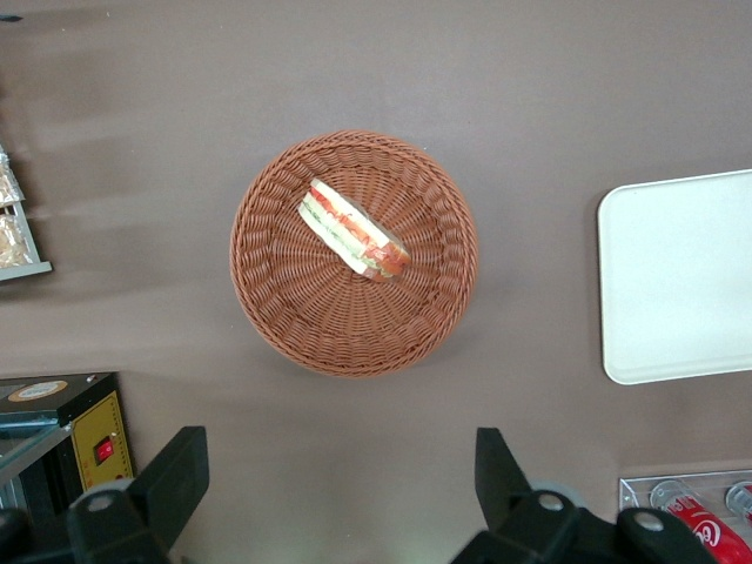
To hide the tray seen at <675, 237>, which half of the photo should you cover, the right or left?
right
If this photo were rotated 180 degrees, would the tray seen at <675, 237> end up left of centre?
yes
